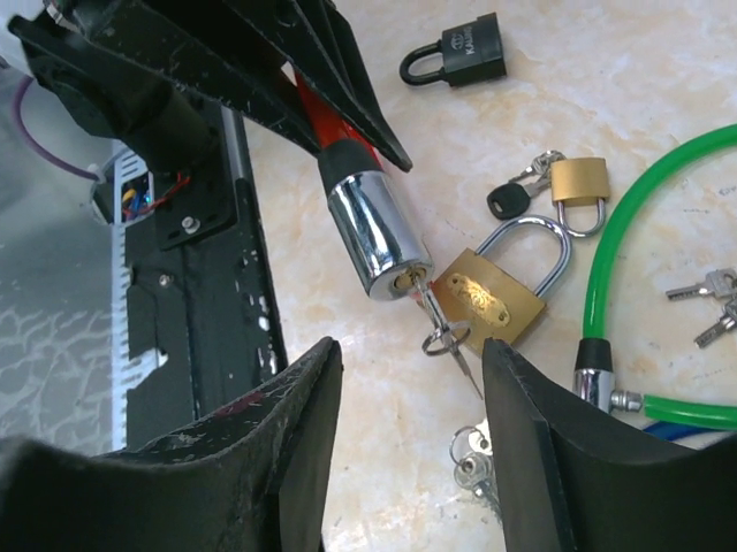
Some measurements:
<question>How much more must the gripper move forward for its fingers to be level with the black padlock at (471, 48)?</question>
<answer>12.4 in</answer>
<question>how much further forward from the gripper tips to the brass padlock at (481, 296)</question>
<answer>4.4 in</answer>
<question>How far must you still advance to be level with the key at (719, 284)?</question>
<answer>4.1 in</answer>
<question>For alignment with the key at (719, 284), is a left correction of the hand required? Return a boolean.</question>
<answer>false</answer>
<question>Is the brass padlock at (481, 296) left or right of the gripper, and by how much?</question>
<answer>right: 1.4 in</answer>
